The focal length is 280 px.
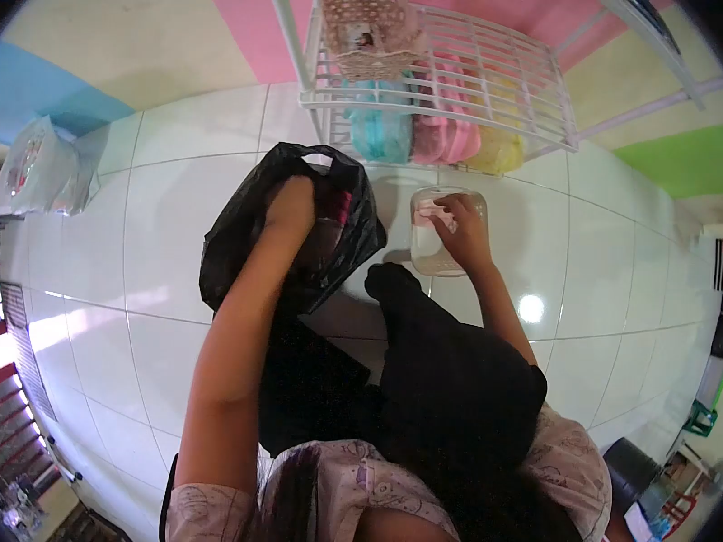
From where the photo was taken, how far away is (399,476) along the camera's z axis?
14.8 centimetres

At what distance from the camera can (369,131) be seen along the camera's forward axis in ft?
1.361

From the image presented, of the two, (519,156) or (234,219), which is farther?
(519,156)

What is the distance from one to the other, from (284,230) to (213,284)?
11.2cm

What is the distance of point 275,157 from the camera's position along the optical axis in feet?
1.002

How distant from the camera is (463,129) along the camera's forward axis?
15.71 inches

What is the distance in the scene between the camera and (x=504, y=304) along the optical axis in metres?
0.389

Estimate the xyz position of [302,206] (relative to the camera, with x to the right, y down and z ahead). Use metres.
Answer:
(-0.078, -0.088, 0.361)

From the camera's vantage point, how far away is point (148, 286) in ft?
1.898

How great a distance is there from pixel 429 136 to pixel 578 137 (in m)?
0.274

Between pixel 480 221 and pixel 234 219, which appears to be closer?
pixel 234 219

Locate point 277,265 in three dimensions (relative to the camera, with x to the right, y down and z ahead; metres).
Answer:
(-0.099, -0.007, 0.320)

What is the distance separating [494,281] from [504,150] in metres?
0.241

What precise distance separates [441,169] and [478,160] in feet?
0.301

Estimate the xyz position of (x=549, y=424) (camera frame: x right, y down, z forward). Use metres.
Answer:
(0.181, 0.143, 0.188)

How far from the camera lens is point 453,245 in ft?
1.430

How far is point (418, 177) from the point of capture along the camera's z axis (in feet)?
1.882

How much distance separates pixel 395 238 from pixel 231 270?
356 millimetres

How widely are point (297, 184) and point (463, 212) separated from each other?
25.6 cm

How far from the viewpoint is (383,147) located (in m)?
0.434
